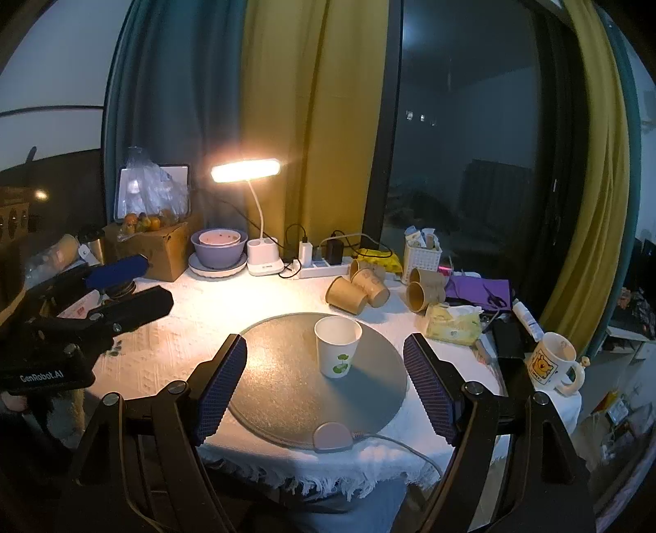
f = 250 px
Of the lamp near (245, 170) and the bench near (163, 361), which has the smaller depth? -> It looks like the bench is nearer.
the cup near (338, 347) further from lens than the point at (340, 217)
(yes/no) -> no
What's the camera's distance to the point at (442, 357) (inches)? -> I'd estimate 17.0 in.
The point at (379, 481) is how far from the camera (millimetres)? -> 251 mm.
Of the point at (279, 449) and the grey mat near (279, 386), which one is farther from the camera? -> I think the grey mat near (279, 386).
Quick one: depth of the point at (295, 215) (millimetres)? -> Somewhere near 720 mm.
